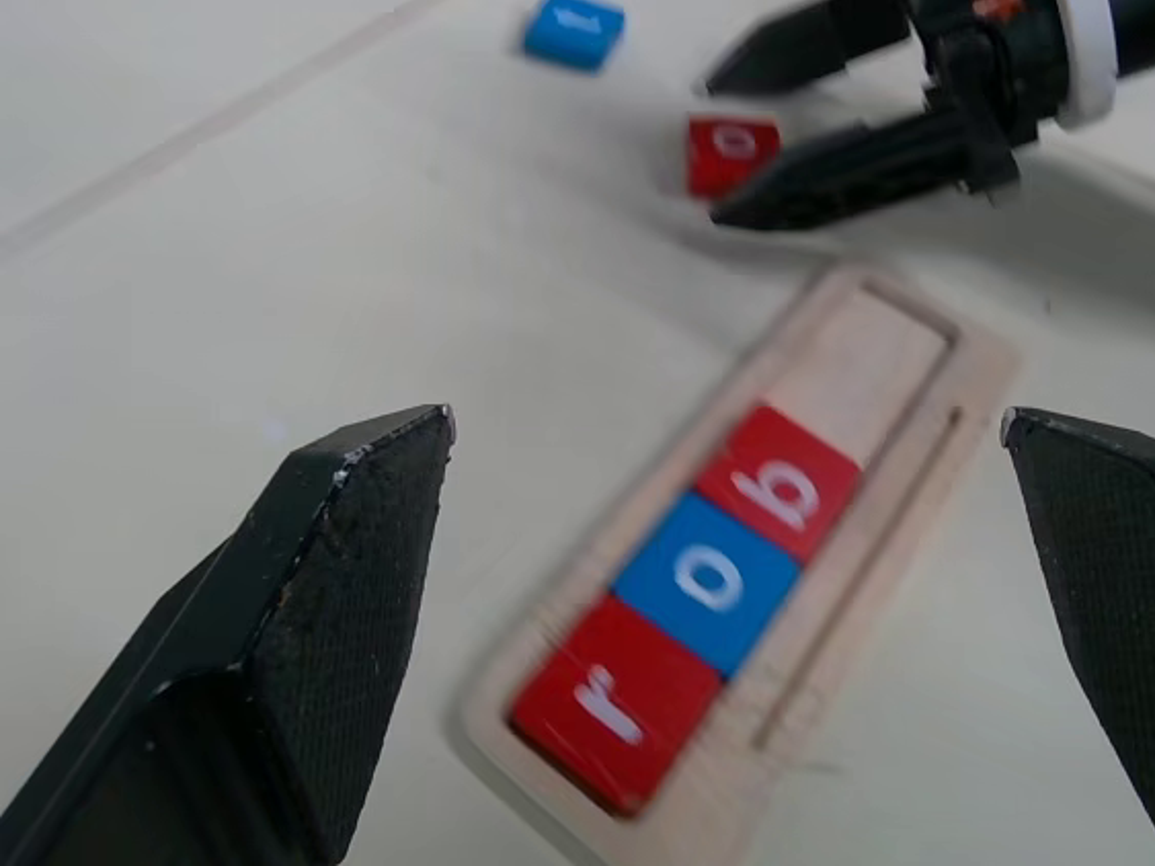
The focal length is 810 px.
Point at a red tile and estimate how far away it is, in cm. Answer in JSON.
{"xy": [612, 706], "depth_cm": 15.8}
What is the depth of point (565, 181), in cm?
24.6
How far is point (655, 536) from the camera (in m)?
0.179
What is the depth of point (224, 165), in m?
0.229
